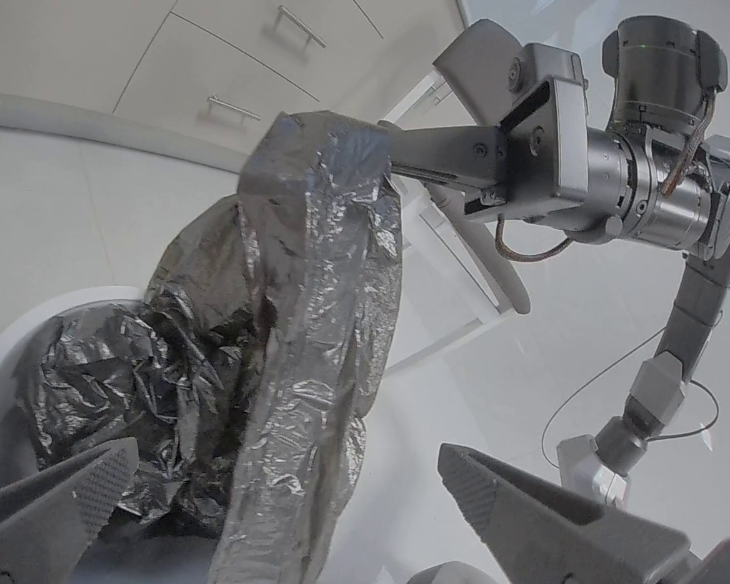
For my depth test, please say which of point (509, 447) and point (388, 408) is the farther object.
Options: point (509, 447) | point (388, 408)
-> point (509, 447)
does point (190, 137) exceed 0.5 metres in distance from the camera
Options: No | Yes
-> Yes
What's the distance to point (421, 509) from the camera position?
Options: 0.784 metres | 1.522 metres | 0.404 metres
-> 0.784 metres
Depth ordering question: point (238, 97) in front of point (528, 415) relative to the camera?
Options: Yes | No
-> Yes
camera to point (29, 65) distance pls
Options: 0.348 metres | 0.246 metres | 0.492 metres
-> 0.246 metres
